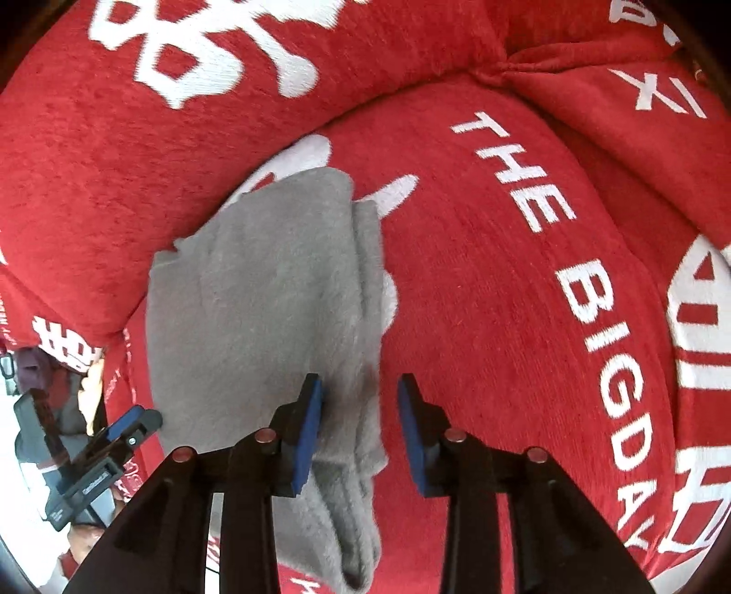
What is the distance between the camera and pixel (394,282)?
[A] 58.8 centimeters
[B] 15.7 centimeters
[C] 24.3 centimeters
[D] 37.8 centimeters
[B]
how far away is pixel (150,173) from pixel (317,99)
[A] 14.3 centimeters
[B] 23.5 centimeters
[A]
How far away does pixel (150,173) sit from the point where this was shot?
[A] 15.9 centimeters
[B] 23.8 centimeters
[A]
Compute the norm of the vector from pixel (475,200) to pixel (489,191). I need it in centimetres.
1.1 centimeters
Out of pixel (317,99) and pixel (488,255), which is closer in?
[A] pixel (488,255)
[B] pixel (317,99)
[A]
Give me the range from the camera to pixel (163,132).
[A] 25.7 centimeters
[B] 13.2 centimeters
[B]
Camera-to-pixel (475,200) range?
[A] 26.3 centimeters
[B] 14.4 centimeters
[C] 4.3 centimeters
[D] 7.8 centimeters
[B]
